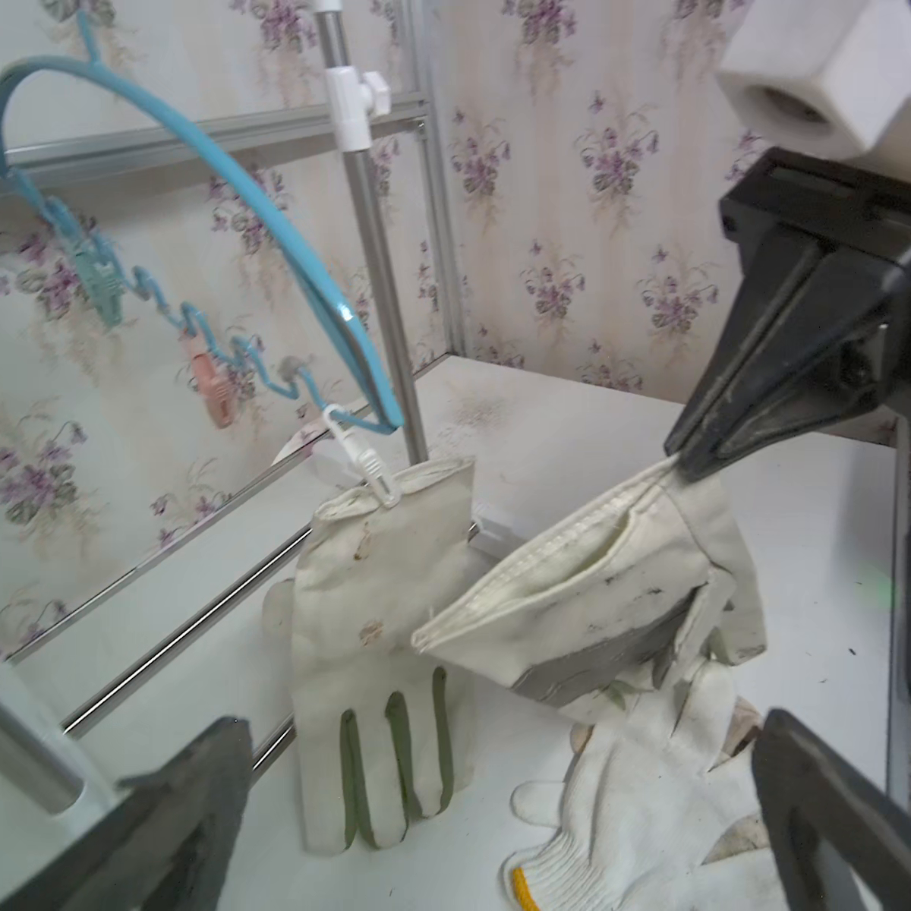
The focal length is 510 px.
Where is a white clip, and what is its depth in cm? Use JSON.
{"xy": [389, 488], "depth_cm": 32.1}
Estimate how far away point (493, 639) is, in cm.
17.0
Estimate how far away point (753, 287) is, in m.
0.178
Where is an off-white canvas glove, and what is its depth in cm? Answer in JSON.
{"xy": [384, 732], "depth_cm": 36.5}
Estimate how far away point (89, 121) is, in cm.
50.5
